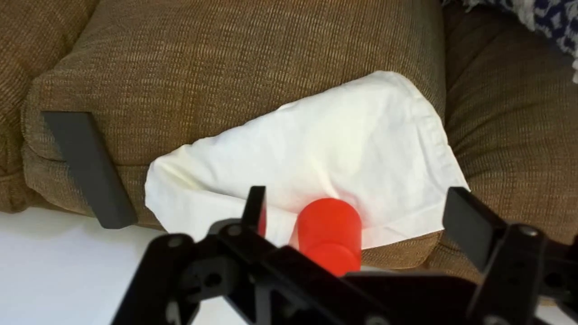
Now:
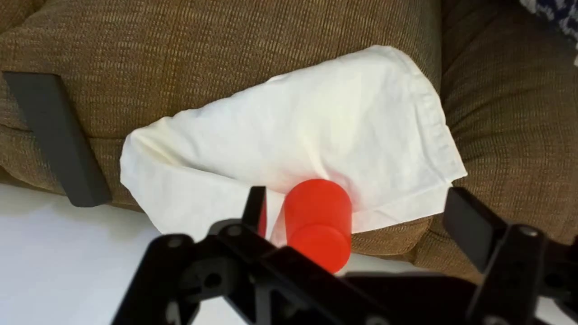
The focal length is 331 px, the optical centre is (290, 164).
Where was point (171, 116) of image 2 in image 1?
[190, 144]
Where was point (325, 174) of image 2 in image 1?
[335, 194]
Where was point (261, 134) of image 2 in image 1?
[273, 158]
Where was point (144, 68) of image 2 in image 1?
[165, 101]
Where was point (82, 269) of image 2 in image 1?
[111, 286]
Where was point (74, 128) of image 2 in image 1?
[104, 158]
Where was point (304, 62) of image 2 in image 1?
[311, 89]
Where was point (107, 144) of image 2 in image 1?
[133, 171]
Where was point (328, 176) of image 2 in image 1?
[338, 195]
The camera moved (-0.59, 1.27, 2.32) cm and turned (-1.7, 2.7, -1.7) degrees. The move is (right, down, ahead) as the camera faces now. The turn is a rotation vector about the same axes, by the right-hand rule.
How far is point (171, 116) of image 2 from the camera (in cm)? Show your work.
Match in image 1: (190, 144)
Lens distortion: small
Without the rotation = (190, 144) rotated by (1.7, -2.7, 1.7) degrees = (173, 130)
Parallax in y = 130 - 116 = 14 px
Pixels from centre = 130 - 164 = -34 px
Depth = (focal length * move down - pixels from centre * move ahead) / parallax = (331 * 1.27 - (-34) * 2.32) / 14 = (420.37 - (-78.88)) / 14 = 499.25 / 14 = 35.7 cm
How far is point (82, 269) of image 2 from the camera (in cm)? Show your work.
Match in image 1: (111, 286)
Lens distortion: small
Without the rotation = (111, 286) rotated by (1.7, -2.7, 1.7) degrees = (89, 272)
Parallax in x = 89 - 82 = 7 px, too small to triangulate
Depth by eye ≈ 46.2 cm
